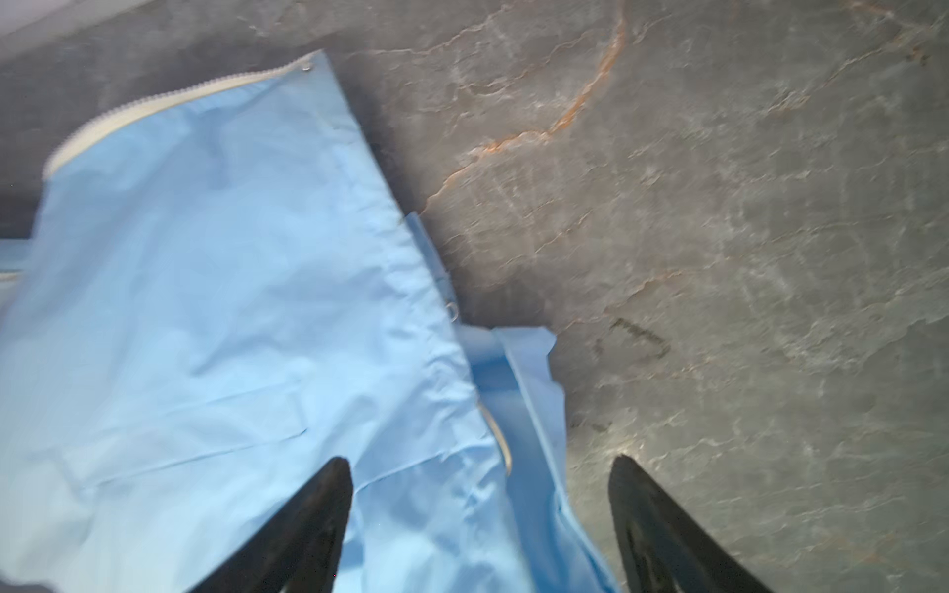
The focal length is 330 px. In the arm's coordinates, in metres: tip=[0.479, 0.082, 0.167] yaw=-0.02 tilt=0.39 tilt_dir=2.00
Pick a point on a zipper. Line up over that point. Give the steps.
Zipper: pixel (126, 114)
Where the gripper would land: (504, 359)
Gap right in the image ≈ -0.221 m
Gap up in the image ≈ 0.131 m
Image right, in the arm's axes = (cos(yaw), sin(yaw)) = (cos(-0.02), sin(-0.02)) = (1.000, -0.020)
Image up, in the arm's axes = (-sin(yaw), cos(yaw)) = (0.020, 1.000)
Move = gap right × image right + gap up × image up = -0.221 × (1.000, -0.020) + 0.131 × (0.020, 1.000) = (-0.218, 0.135) m
Goal = tip + move = (0.479, 0.082) + (-0.218, 0.135) = (0.261, 0.217) m
Length of the move = √((-0.218)² + 0.135²) = 0.256 m
Already lined up (within 0.02 m)? 0.256 ≥ 0.02, so no
